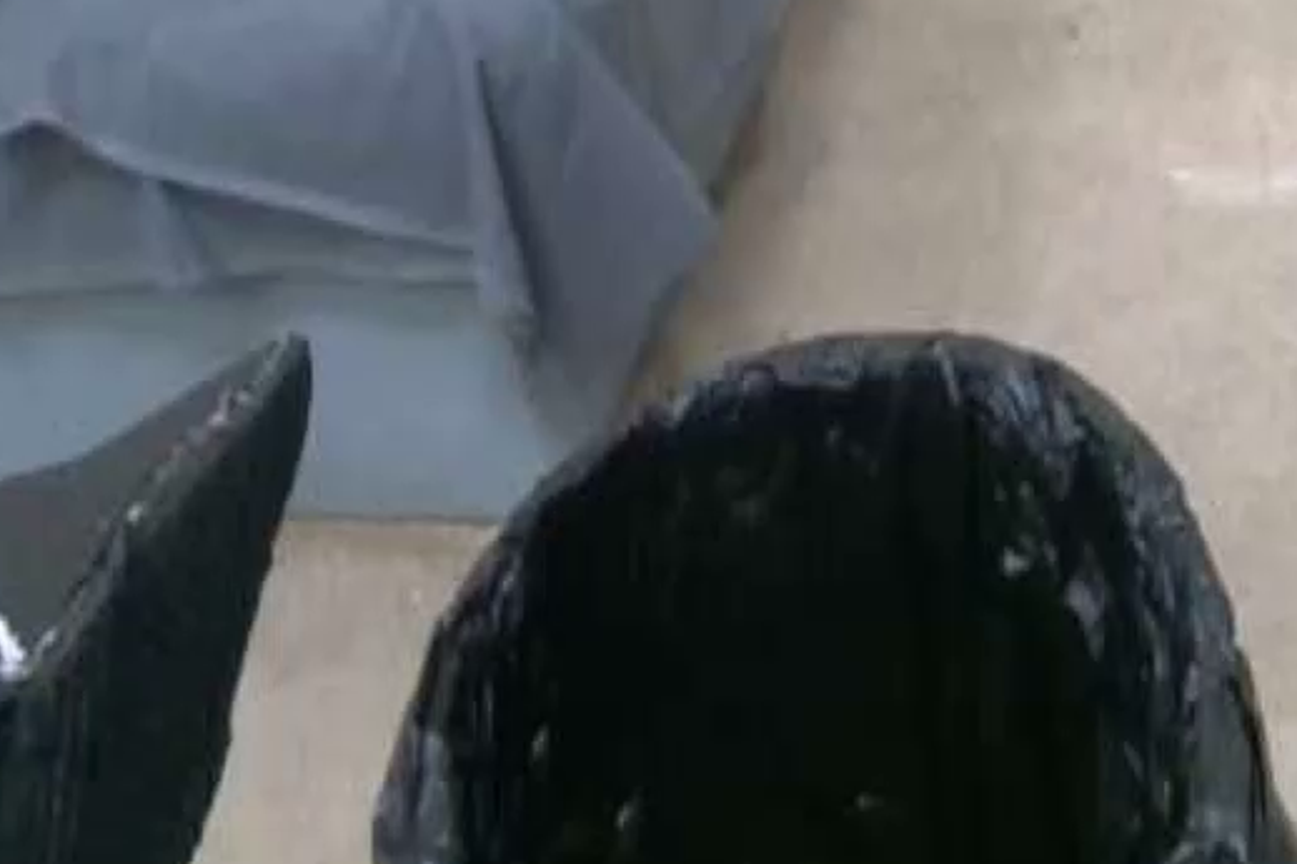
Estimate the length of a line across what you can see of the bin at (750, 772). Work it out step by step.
Physical span ≈ 24.5 cm
Edge pixels: (387, 779), (1268, 764)
Span in the image = √((1268 − 387)² + (779 − 764)²) = 881 px
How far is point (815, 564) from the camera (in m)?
0.480
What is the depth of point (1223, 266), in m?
0.836
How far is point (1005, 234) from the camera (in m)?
0.924
